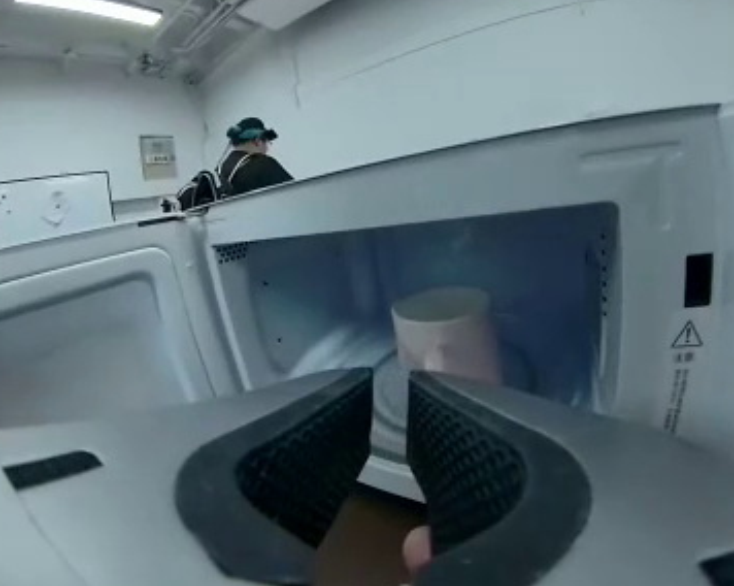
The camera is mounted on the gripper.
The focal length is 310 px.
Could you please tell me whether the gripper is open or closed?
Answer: The gripper is slightly open, with a narrow gap between its jaw tips.
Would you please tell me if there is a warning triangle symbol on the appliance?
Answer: Yes, there is a warning triangle symbol on the right side of the appliance's front.
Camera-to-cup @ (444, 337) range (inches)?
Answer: about 8.4 inches
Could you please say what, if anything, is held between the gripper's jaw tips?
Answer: Nothing is held between the gripper's jaw tips.
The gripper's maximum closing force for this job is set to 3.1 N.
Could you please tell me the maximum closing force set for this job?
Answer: The maximum closing force is set to 3.1 N.
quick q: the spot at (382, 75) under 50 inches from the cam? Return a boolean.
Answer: false
